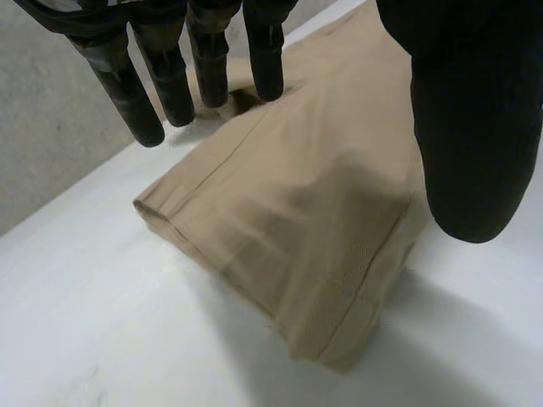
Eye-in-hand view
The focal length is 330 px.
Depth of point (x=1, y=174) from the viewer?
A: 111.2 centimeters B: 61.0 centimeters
B
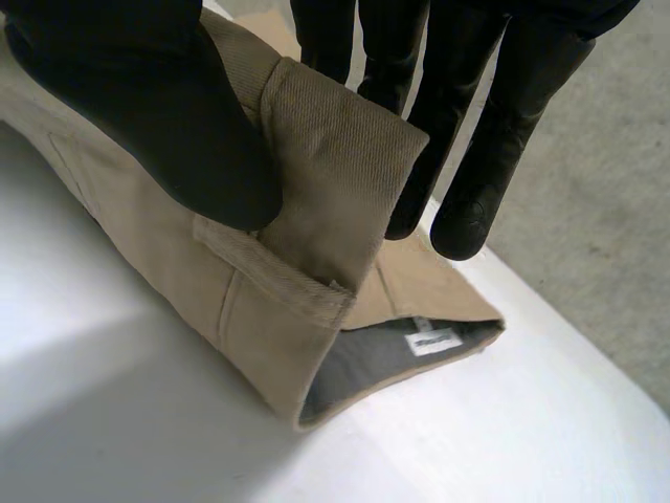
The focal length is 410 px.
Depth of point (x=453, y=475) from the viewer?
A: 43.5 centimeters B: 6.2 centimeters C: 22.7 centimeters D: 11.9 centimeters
C
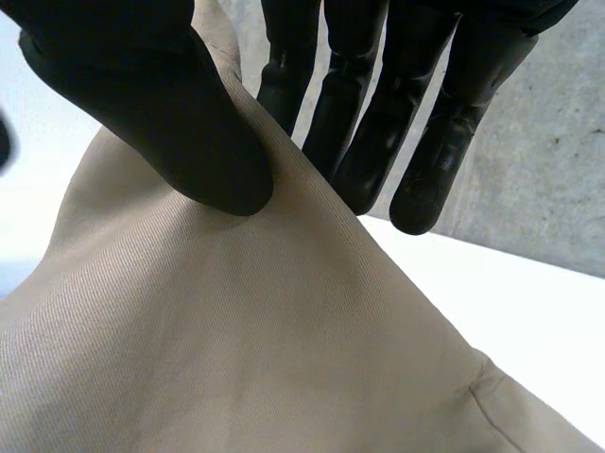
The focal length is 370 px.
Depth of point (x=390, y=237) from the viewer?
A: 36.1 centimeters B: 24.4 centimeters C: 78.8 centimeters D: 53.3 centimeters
D
